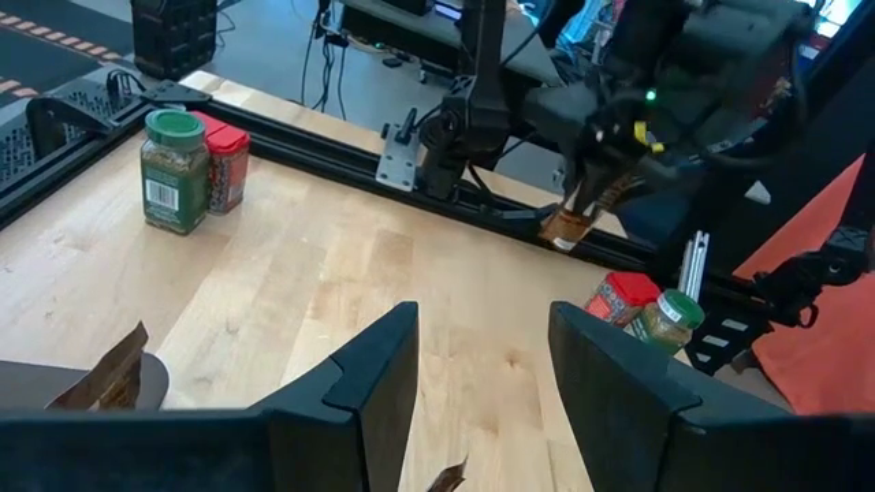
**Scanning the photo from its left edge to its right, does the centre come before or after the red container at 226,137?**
After.

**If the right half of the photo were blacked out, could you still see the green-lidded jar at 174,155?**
Yes.

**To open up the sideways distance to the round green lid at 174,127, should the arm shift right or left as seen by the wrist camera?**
Right.

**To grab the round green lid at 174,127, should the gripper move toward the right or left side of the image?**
Left.

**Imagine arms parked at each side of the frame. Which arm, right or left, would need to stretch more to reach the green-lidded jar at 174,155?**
Right.

